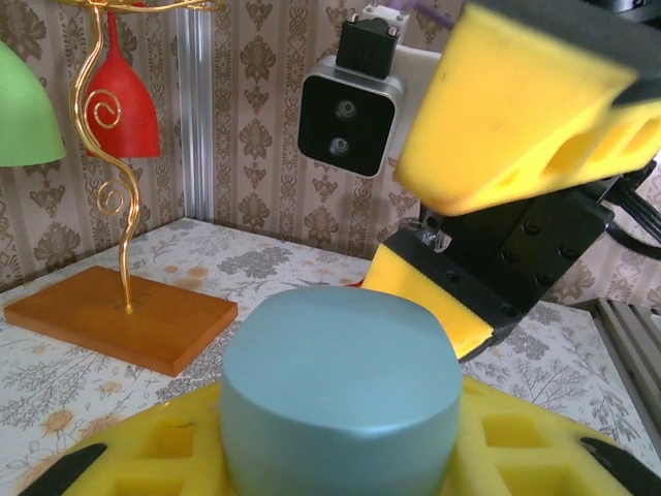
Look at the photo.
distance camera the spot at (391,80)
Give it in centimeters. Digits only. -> 16.5
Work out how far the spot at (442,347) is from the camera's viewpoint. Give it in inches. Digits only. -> 2.6
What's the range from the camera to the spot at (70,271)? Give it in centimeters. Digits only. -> 54.5
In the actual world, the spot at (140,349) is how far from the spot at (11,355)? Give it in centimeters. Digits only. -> 12.3
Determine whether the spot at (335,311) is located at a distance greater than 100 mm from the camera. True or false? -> false
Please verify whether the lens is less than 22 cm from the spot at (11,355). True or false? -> false
